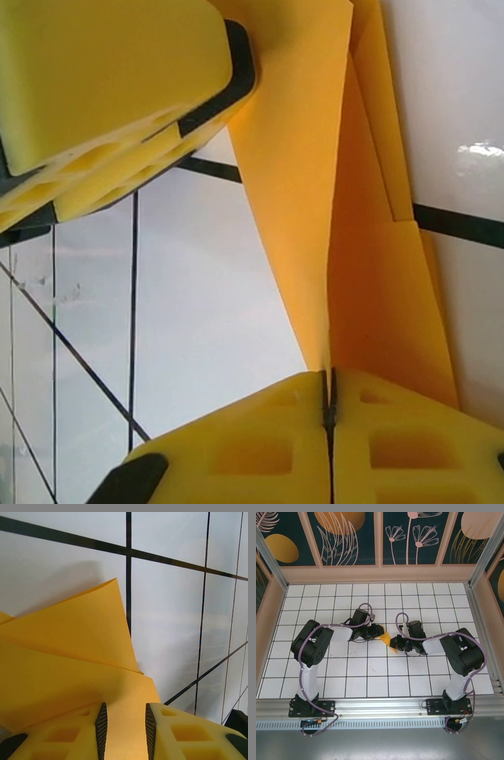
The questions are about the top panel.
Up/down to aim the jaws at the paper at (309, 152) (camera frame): up
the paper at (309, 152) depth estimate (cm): 9.9
